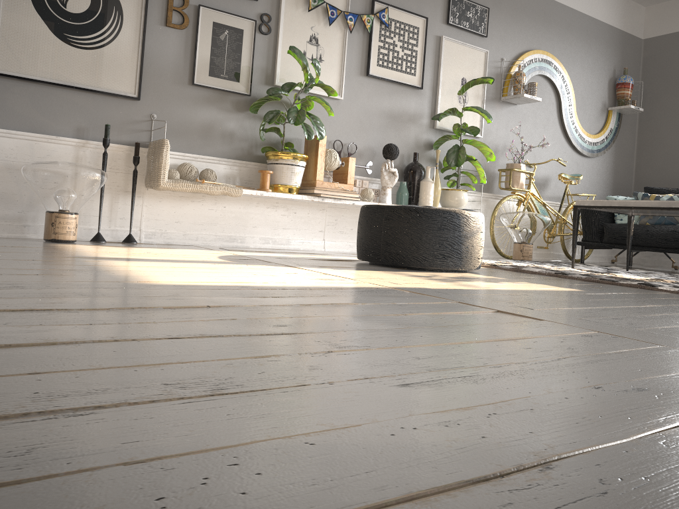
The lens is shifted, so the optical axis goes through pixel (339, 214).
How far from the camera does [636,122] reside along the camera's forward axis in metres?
6.82

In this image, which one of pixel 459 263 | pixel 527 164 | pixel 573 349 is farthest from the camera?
pixel 527 164

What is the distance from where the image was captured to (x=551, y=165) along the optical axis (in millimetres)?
5970

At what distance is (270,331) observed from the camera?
3.77 ft

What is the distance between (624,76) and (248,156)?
4558 mm

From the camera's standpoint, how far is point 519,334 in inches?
52.2

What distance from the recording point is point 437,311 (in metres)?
1.61

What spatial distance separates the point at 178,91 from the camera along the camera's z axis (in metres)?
3.80

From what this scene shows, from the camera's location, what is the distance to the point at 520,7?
5629 mm

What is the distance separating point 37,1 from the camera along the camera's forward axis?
3.31m

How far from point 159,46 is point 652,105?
18.3 ft

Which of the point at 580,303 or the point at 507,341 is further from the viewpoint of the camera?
the point at 580,303

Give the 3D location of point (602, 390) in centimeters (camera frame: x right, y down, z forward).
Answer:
(39, 26, 87)

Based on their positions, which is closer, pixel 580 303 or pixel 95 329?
pixel 95 329

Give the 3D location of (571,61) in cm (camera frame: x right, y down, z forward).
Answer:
(242, -159, 611)

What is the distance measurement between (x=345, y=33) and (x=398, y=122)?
84cm

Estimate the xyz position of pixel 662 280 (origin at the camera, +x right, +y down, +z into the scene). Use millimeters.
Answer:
(1911, 392, 3469)

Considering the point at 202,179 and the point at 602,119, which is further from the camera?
the point at 602,119

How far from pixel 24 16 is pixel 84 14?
1.06ft

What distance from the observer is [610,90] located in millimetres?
6510

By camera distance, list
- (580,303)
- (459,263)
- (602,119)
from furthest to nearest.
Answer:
(602,119) → (459,263) → (580,303)

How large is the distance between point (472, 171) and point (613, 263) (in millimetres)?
2324

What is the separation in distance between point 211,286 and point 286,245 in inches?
97.9
